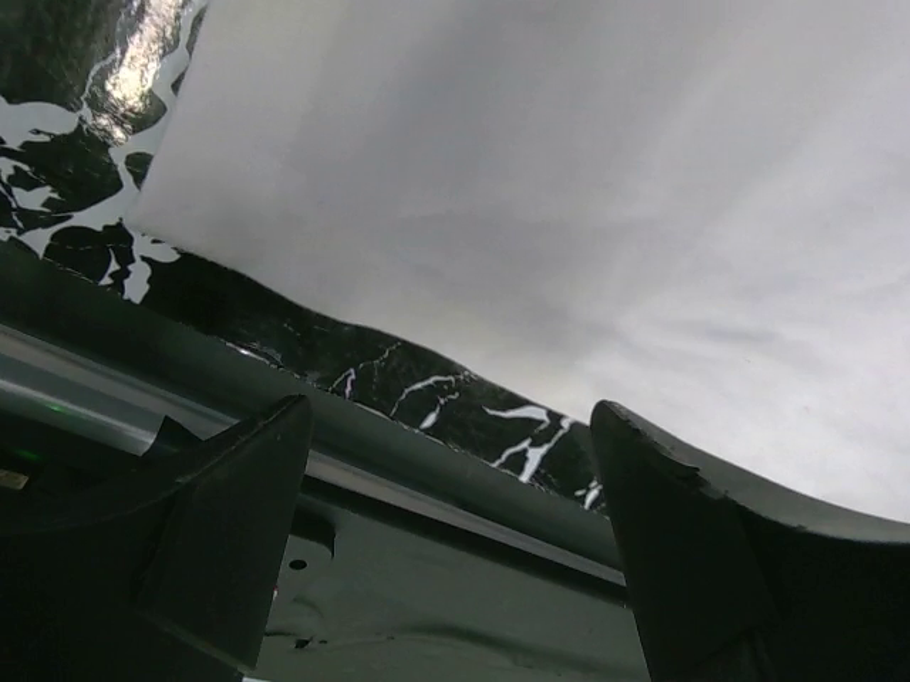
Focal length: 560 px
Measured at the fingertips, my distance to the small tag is 11.8 centimeters.
